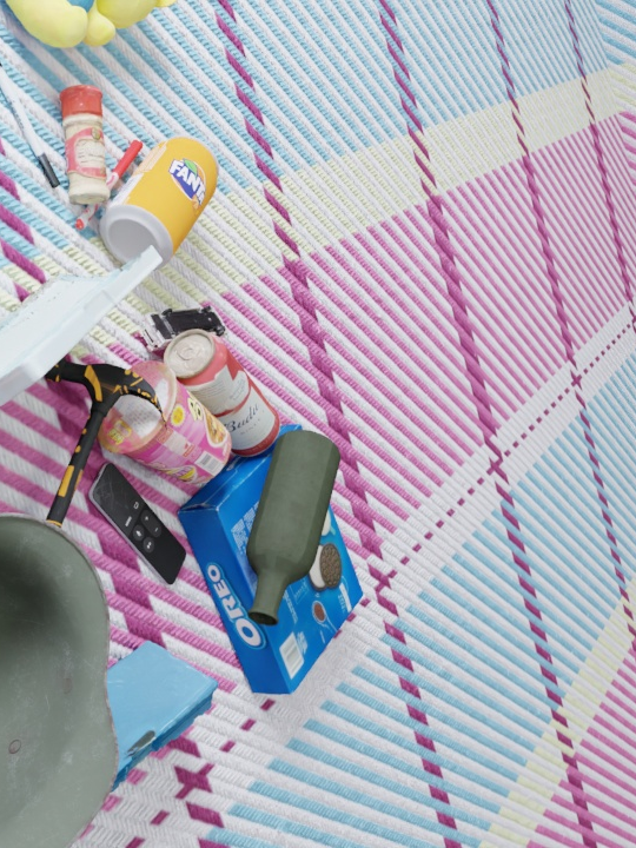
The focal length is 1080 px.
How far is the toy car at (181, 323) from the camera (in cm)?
112.5
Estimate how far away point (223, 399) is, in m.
1.085
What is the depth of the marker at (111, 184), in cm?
107.8
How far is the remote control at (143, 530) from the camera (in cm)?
106.4
